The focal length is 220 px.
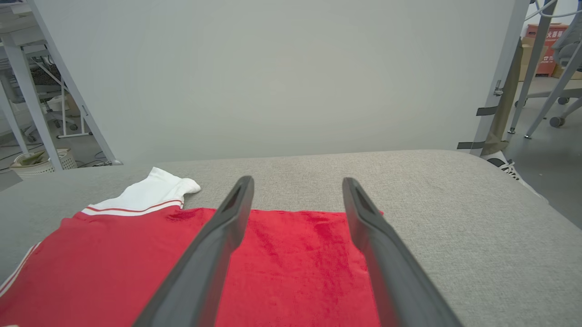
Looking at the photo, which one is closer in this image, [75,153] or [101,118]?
[101,118]

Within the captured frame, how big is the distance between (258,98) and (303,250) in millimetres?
471

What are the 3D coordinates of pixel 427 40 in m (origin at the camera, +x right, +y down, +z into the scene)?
(0.303, -0.270, 0.481)

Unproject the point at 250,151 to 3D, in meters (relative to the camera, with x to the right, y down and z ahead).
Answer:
(-0.124, -0.036, 0.706)

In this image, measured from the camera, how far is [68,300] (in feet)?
0.709

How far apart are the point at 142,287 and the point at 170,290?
0.749ft

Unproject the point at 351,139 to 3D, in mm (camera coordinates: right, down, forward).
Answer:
(174, -64, 630)

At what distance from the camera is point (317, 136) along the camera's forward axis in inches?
25.26

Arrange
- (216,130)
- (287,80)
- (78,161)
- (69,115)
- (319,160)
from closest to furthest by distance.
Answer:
(319,160)
(287,80)
(216,130)
(78,161)
(69,115)

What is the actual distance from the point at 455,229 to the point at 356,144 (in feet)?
1.315

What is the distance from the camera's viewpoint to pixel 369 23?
1.586 ft

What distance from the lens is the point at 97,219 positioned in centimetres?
31.1

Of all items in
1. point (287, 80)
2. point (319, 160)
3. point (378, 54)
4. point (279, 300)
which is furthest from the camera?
point (287, 80)

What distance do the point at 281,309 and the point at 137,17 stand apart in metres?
0.729

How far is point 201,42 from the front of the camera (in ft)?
1.844

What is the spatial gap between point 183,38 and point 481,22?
68.8cm

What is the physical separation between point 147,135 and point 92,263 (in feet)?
1.935

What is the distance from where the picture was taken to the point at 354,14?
47.9 centimetres

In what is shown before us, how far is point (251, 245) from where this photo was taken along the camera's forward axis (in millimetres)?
253

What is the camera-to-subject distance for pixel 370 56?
20.34 inches

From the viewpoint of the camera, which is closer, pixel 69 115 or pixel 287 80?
pixel 287 80

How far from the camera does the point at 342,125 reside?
2.010ft

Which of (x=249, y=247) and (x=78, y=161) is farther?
(x=78, y=161)
